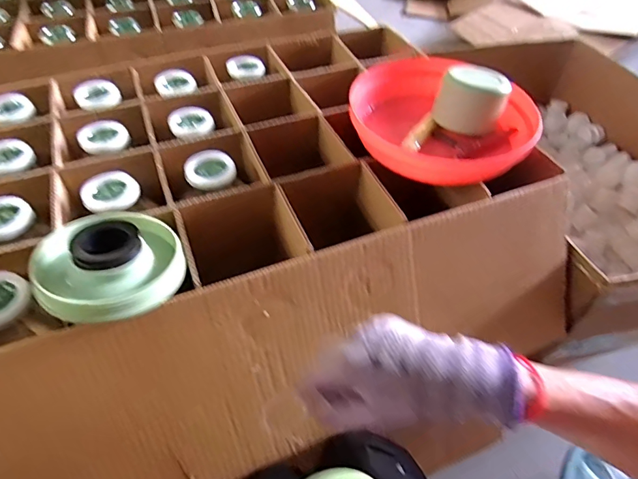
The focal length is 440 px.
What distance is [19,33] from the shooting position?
0.77m

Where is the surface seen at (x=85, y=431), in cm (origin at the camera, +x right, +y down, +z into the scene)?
(-21.2, 17.4, 39.8)

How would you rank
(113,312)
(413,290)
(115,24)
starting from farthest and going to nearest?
(115,24), (413,290), (113,312)

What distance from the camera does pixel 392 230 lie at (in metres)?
0.46

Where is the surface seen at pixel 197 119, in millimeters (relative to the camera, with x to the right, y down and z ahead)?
(-169, -167, 610)

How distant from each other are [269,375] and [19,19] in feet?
2.60

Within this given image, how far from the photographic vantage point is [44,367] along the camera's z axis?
0.37 meters

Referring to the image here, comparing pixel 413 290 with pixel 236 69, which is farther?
pixel 236 69

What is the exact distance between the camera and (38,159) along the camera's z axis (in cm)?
55.9

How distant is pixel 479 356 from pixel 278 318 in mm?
203

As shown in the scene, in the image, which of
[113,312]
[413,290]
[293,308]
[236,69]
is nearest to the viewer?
[113,312]

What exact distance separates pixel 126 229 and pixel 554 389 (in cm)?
37.4

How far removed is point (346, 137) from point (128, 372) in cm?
37.7

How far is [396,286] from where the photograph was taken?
48.7cm

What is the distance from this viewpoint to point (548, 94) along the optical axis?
3.763 feet

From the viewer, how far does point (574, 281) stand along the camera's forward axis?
59.8cm

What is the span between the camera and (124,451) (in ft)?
1.37

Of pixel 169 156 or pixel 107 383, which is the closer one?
pixel 107 383

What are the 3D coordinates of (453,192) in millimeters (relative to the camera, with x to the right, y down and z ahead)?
(172, -60, 562)

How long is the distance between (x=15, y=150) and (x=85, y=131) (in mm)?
82

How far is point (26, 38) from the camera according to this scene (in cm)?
76.9

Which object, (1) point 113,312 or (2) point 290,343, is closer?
(1) point 113,312

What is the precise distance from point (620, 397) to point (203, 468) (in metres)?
0.39
